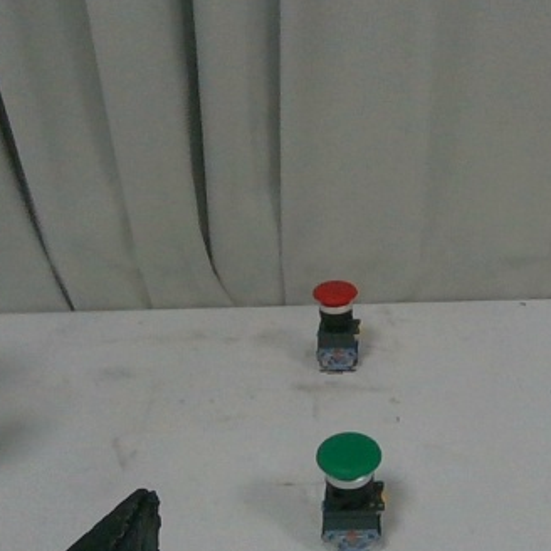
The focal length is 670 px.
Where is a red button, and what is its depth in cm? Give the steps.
Pixel: (335, 293)
Edge pixels: (313, 293), (356, 293)
Span in the image = 356 - 313 = 43 px
Actual span ≈ 3.7 cm
Distance from the camera = focal length · actual span / span in the image = 670 · 3.7 / 43 = 57.7 cm
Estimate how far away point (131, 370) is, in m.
0.614
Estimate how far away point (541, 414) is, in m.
0.541
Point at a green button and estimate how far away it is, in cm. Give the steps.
Pixel: (348, 456)
Edge pixels: (320, 465), (379, 446)
Span in the image = √((379 - 320)² + (465 - 446)²) = 62 px
Actual span ≈ 3.6 cm
Distance from the camera = focal length · actual span / span in the image = 670 · 3.6 / 62 = 38.9 cm
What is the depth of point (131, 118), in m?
0.571
